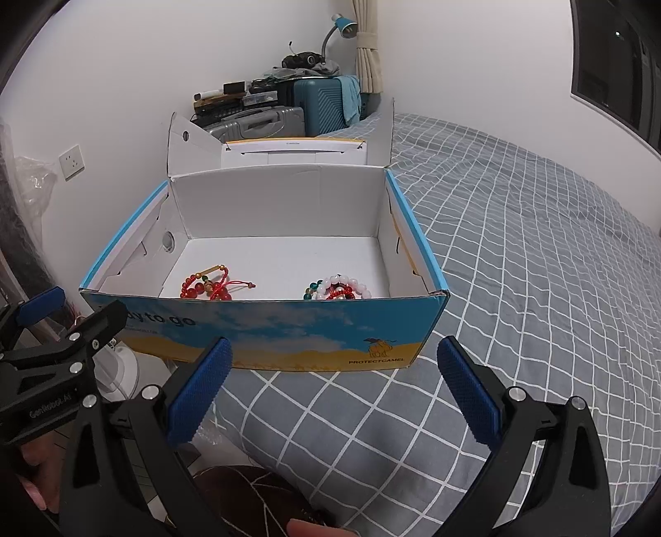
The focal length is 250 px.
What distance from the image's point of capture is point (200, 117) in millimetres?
696

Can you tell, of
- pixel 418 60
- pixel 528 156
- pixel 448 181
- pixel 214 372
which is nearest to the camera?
pixel 214 372

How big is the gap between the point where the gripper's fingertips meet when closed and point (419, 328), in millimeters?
89

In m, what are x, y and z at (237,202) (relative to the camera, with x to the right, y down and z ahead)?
(-0.150, -0.101, 0.355)

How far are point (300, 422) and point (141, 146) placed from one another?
98.5 centimetres

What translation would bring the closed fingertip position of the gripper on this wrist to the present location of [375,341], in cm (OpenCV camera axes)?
(3.0, 2.2, 7.1)

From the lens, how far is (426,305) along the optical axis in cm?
17.1

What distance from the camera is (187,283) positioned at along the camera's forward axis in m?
0.29

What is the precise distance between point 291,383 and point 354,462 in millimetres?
100

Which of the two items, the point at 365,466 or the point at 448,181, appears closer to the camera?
the point at 365,466

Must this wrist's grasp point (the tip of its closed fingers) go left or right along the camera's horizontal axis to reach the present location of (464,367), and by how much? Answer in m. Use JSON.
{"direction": "right", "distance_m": 0.047}

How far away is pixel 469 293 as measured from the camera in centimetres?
31.0

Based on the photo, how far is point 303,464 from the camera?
0.18 meters

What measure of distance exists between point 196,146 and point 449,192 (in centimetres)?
58.9

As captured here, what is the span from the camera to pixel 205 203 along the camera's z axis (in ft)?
1.15

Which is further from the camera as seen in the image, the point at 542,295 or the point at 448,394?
the point at 542,295

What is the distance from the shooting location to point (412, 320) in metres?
0.18

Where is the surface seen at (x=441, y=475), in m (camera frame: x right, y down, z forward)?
(0.091, 0.181, 0.155)

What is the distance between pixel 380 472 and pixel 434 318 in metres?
0.14

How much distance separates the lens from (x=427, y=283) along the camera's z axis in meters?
0.19

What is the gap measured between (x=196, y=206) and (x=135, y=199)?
654mm

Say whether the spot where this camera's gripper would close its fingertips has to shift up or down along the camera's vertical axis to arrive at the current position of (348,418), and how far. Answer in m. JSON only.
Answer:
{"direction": "down", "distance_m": 0.099}

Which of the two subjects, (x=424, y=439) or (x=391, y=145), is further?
(x=391, y=145)

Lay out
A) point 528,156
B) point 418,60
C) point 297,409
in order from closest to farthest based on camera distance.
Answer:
point 297,409, point 528,156, point 418,60

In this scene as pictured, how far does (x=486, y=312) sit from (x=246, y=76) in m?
1.18

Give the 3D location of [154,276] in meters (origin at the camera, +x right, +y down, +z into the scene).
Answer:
(-0.258, 0.010, 0.293)

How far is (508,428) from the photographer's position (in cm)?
5.0
